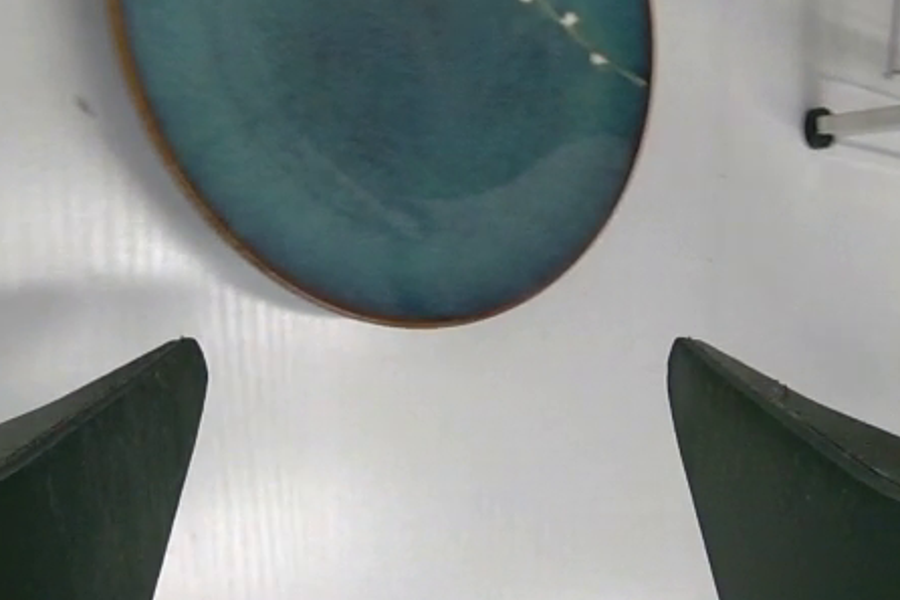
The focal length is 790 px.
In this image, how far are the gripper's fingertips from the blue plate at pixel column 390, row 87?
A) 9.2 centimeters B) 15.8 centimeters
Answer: B
